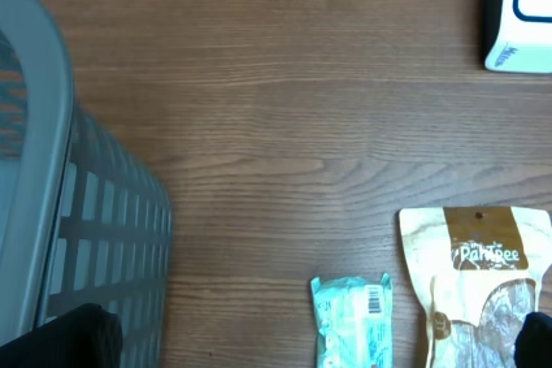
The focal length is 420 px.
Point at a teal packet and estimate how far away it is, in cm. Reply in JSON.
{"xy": [352, 302], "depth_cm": 39.5}
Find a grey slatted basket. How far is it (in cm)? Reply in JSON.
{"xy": [34, 210], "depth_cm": 13.1}
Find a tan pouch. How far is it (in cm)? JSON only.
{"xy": [482, 250], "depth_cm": 39.0}
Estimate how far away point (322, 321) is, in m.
0.39
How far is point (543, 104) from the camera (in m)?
0.45
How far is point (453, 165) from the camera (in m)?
0.44
